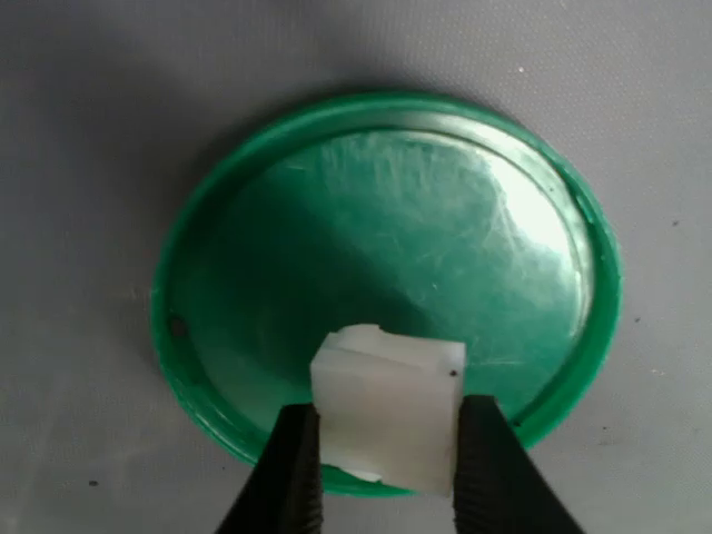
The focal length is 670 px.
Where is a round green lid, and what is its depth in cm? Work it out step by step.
Position in the image: (384, 268)
Edge pixels: (152, 286), (619, 260)
Size in the image = √((619 - 152)² + (286 - 260)²) = 468 px
Actual size ≈ 8.6 cm
Distance = focal length × actual size / size in the image = 670 × 8.6 / 468 = 12.3 cm
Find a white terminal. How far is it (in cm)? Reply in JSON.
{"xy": [388, 421], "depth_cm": 11.7}
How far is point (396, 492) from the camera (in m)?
0.15
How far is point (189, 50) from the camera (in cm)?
10.8
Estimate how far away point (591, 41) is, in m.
0.11
